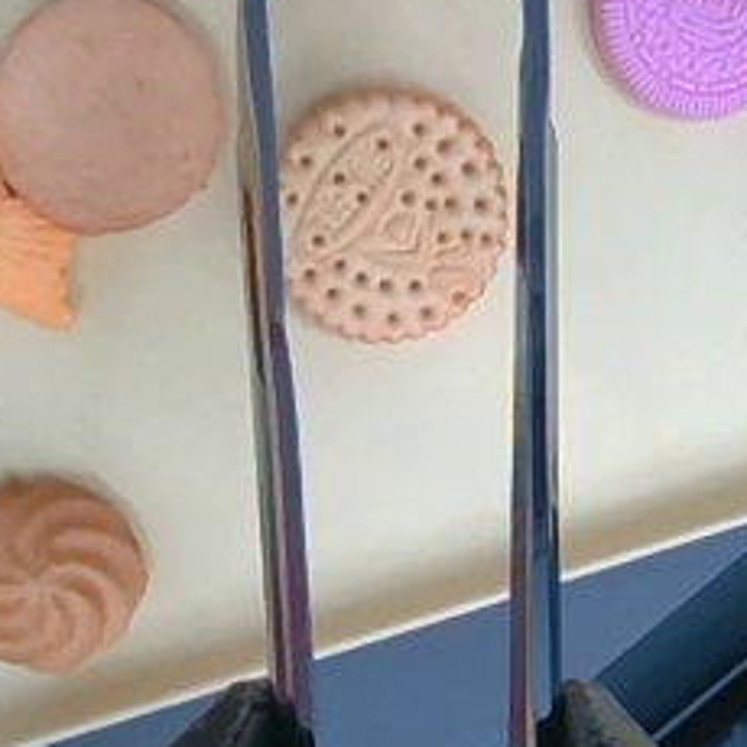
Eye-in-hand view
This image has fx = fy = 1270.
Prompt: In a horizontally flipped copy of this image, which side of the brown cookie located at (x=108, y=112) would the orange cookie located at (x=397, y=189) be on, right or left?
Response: Left.

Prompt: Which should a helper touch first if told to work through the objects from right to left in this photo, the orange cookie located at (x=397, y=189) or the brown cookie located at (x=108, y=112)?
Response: The orange cookie.

